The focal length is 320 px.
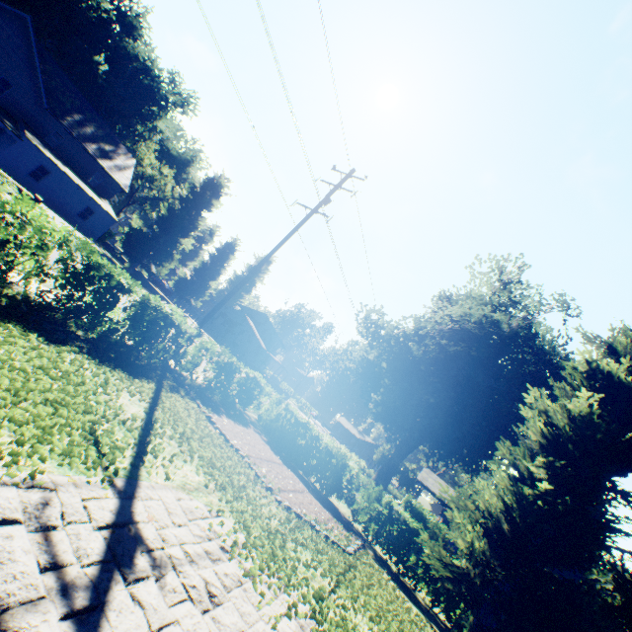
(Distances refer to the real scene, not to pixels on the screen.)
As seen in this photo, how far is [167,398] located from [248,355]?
155 ft

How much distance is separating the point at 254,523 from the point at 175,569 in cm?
285

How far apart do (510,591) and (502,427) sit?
2136 centimetres

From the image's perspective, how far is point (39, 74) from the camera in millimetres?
29375

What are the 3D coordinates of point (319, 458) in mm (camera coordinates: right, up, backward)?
(151, -6223, -13781)

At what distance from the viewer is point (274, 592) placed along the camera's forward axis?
485 cm

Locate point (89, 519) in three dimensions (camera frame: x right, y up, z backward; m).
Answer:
(-2.45, -2.21, -3.42)

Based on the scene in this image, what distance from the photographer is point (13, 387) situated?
421 centimetres

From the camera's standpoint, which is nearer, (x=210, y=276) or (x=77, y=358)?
(x=77, y=358)

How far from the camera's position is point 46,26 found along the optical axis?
37.1 m

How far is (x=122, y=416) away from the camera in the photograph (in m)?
5.99

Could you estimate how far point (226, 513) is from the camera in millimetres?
5812

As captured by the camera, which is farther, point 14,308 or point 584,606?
point 584,606

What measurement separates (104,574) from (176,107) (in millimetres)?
61187

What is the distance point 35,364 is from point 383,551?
14012mm

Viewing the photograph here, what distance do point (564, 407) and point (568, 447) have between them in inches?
59.0

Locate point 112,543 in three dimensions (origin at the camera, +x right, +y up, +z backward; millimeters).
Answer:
(-2183, -2437, -3383)

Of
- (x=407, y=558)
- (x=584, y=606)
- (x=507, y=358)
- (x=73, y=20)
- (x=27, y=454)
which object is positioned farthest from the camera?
(x=73, y=20)

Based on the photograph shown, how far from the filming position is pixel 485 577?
27.7 ft

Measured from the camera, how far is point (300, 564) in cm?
635

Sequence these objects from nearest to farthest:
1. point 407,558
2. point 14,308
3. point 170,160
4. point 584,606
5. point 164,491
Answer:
point 164,491 < point 14,308 < point 584,606 < point 407,558 < point 170,160

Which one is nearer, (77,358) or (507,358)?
(77,358)

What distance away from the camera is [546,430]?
10.4 meters
